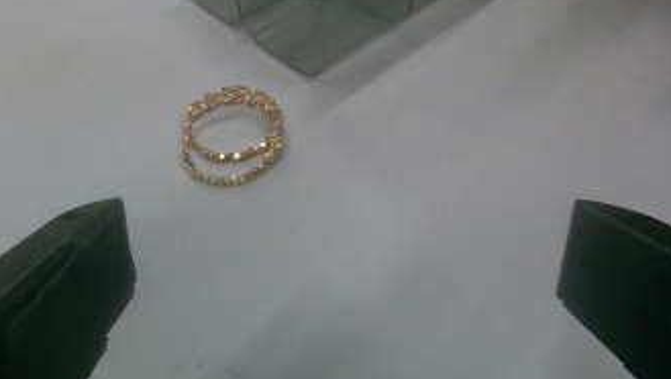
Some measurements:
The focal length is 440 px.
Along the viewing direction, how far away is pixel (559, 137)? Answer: 7 inches
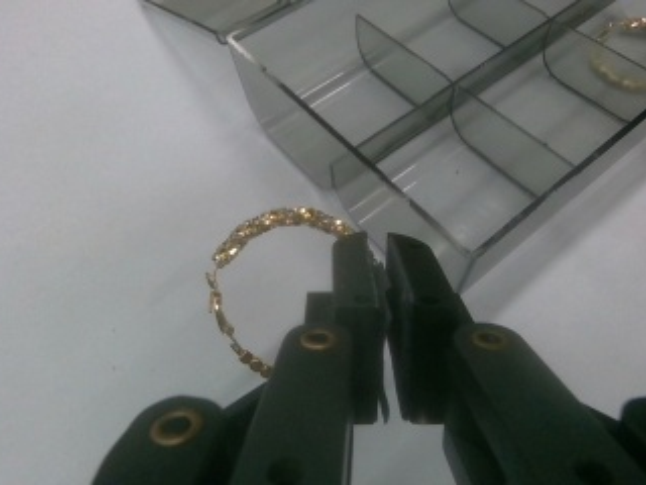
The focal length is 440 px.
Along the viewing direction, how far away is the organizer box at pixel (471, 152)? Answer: 7 inches
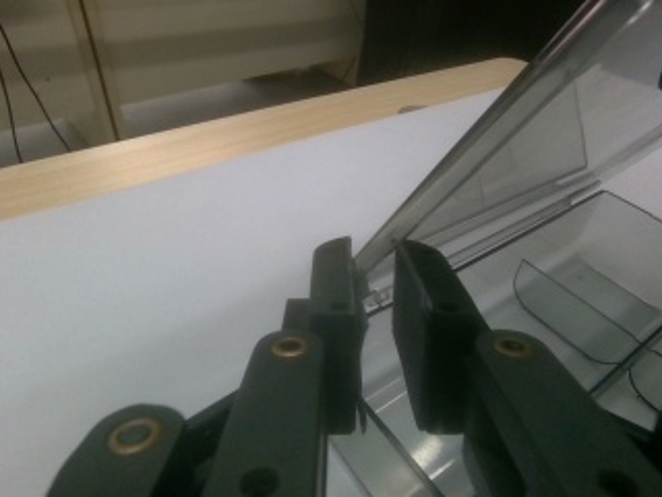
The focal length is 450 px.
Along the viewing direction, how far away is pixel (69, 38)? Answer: 43 inches
